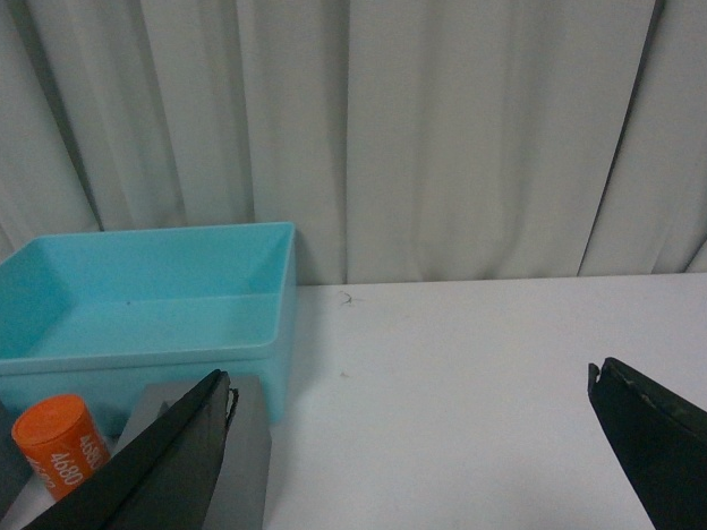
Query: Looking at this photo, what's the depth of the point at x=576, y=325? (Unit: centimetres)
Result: 53.0 cm
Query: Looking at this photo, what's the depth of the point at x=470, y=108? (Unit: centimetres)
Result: 49.6 cm
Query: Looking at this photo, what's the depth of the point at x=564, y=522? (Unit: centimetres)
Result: 32.9 cm
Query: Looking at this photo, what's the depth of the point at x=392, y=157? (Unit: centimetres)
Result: 51.3 cm
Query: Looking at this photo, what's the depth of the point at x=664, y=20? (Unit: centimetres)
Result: 43.8 cm
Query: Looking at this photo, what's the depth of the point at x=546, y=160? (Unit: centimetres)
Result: 52.0 cm
